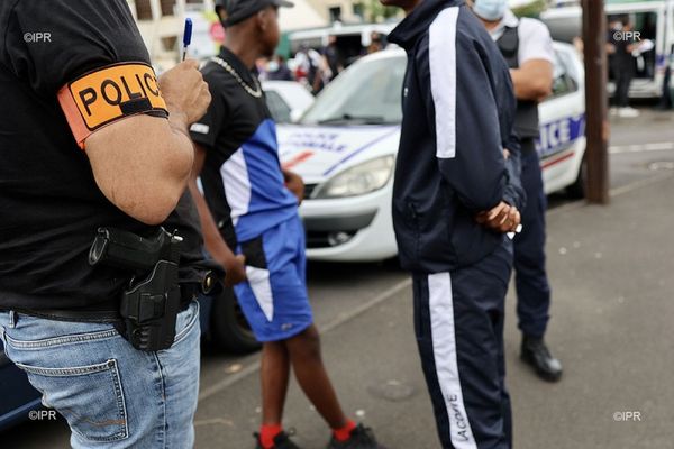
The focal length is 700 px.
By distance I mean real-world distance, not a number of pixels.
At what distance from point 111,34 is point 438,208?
1.10 m

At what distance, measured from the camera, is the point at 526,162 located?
340cm

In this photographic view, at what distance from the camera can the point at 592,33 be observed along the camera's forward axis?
6363 mm

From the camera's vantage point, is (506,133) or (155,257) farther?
(506,133)

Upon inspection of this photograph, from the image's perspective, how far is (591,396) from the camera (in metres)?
3.21

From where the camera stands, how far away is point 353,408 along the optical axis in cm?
327

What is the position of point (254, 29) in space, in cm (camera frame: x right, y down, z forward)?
(-32, -75, 268)

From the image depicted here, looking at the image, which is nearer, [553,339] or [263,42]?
[263,42]

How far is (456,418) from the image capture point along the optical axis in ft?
6.97

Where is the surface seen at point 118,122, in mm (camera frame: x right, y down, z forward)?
(-399, -186, 1275)

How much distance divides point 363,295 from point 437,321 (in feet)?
8.96

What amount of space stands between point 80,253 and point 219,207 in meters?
1.27

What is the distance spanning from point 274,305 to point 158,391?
3.81 ft

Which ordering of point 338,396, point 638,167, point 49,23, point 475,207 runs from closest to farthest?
point 49,23 → point 475,207 → point 338,396 → point 638,167

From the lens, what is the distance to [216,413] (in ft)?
10.9

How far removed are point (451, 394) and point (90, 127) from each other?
1347 mm

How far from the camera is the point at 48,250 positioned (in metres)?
1.37

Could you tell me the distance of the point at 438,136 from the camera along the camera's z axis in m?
1.96

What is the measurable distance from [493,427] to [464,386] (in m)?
0.16

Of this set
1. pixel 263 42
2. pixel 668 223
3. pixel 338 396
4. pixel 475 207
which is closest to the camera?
pixel 475 207

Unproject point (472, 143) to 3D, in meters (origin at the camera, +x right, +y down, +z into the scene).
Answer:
(0.37, -0.23, 1.93)

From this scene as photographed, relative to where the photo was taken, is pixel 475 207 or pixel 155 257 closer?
pixel 155 257

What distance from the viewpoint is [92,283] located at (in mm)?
1402
